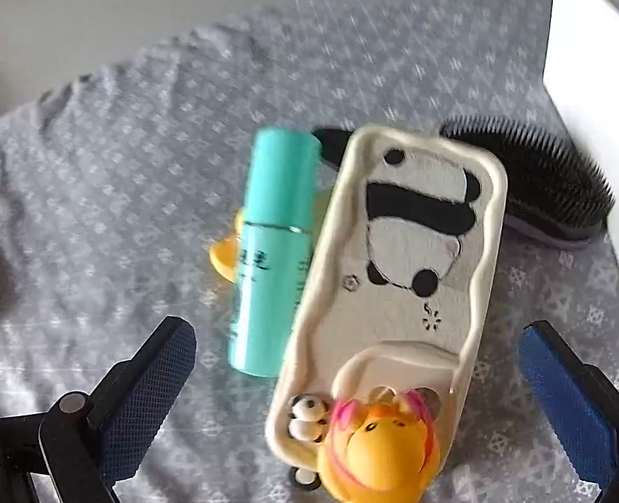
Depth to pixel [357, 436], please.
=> 0.124 metres
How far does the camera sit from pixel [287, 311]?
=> 0.195 metres
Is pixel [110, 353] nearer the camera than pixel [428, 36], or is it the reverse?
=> Pixel [110, 353]
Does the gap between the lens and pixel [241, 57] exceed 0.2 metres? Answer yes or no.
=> Yes
